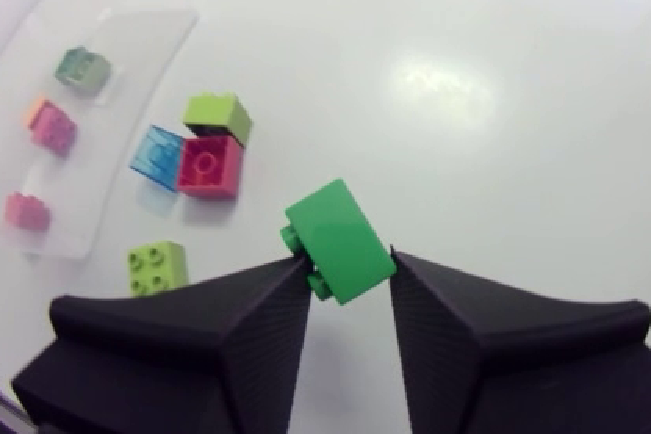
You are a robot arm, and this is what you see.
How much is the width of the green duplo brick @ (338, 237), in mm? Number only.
18
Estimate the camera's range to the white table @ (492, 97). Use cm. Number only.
21.3
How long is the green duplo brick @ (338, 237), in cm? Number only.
3.0
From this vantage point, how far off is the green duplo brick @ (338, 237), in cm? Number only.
9.1
